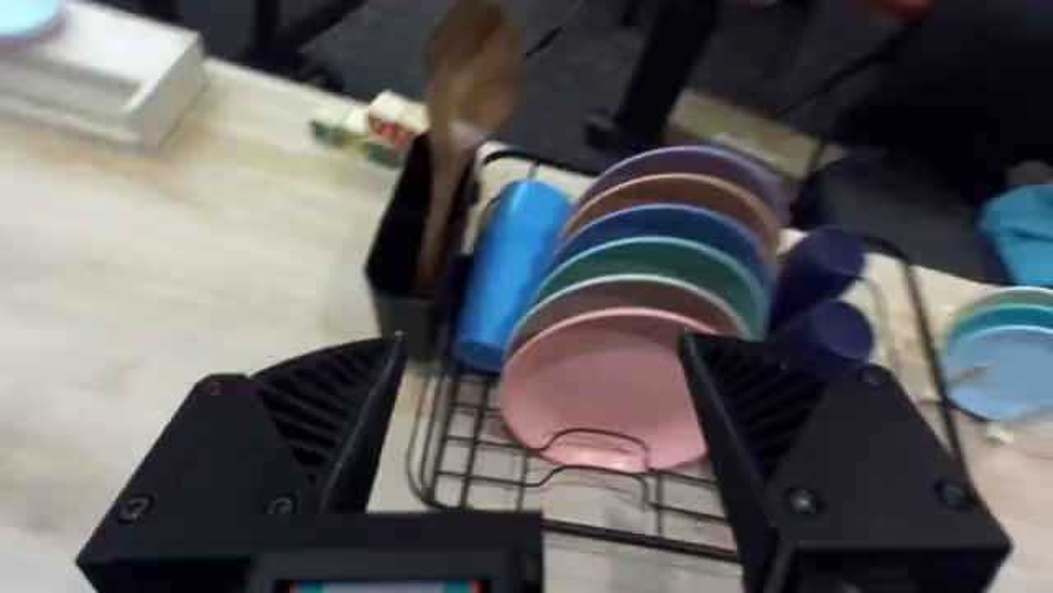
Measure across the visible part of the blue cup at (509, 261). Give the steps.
True size ≈ 16.3 cm
Opposite edges: (465, 363), (543, 184)
Size in pixels = √((543 − 465)² + (363 − 184)²) = 195 px
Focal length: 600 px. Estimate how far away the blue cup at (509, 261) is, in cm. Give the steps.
Distance from the camera = focal length × true size / size in pixels = 600 × 16.3 / 195 = 50.2 cm
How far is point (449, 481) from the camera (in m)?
0.462
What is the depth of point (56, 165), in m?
0.539
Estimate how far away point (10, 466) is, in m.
0.409
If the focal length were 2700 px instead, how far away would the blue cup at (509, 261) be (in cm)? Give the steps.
Distance from the camera = focal length × true size / size in pixels = 2700 × 16.3 / 195 = 225.7 cm
